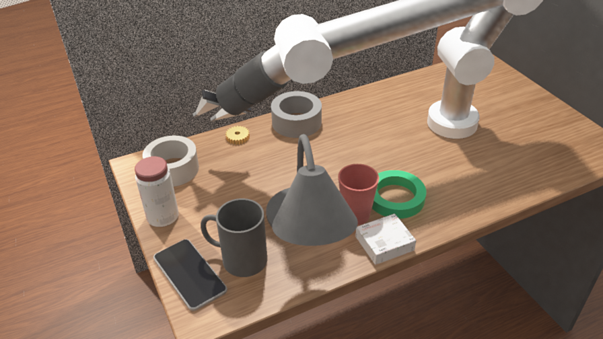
Q: Checking: how far is the spot at pixel (154, 132) from my camera right now? Round it. Say it as you would aloud.
A: one hundred fifty-three centimetres
Q: Guess how far the spot at pixel (404, 198) is from the lens. Round it. Say it as you would aloud.
A: one hundred fourteen centimetres
Q: How far is the box seen at (385, 239) from where the picture was taken? Round it. Say it as you would aloud.
A: one hundred two centimetres
Q: Compare the depth of the mug seen at (243, 245) and the cup seen at (359, 181). Which is farther?
A: the cup
Q: distance camera the spot at pixel (456, 79)
Round it. Say it as you would aloud.
A: one hundred twenty centimetres
Q: So how far away from us is the spot at pixel (183, 140) in this picture? Round it. Say it as you would aloud.
A: one hundred twenty-one centimetres
